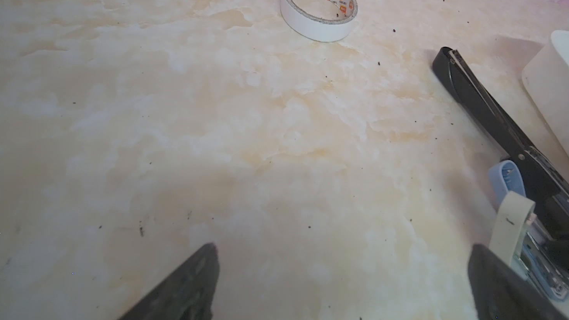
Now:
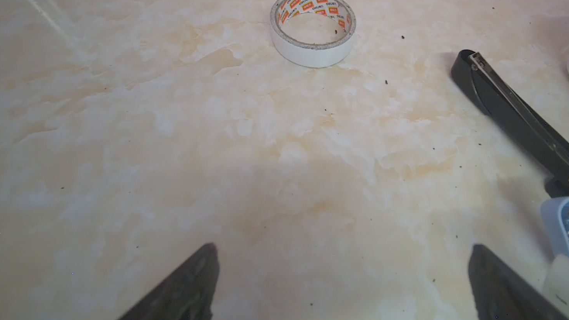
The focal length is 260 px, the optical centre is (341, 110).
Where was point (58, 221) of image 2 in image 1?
[69, 131]
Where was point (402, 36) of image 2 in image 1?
[393, 30]
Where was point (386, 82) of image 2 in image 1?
[378, 63]
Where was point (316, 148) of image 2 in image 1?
[317, 106]
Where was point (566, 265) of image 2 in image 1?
[515, 196]
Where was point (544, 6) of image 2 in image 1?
[507, 29]
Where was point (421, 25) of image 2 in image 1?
[410, 24]
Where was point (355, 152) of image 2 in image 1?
[351, 114]
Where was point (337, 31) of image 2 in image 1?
[338, 14]
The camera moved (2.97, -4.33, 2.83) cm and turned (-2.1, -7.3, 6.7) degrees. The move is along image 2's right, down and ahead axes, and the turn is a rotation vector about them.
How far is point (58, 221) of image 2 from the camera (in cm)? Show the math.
Match in image 1: (69, 131)
Lens distortion: small, but non-square pixels can throw off triangulation
Depth by eye ~ 17.6 cm
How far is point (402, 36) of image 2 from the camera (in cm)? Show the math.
Match in image 1: (393, 30)
Lens distortion: small
With the camera's turn undone = (393, 30) rotated by (2.1, 7.3, -6.7) degrees = (418, 9)
Disparity in y = 9 - 36 = -27 px
Pixels from centre = 9 - 110 = -101 px
Depth = (focal length * move down - pixels from centre * move ahead) / disparity = (260 * (-4.33) - (-101) * 2.83) / (-27) = (-1125.8 - (-285.83)) / (-27) = -839.97 / (-27) = 31.1 cm
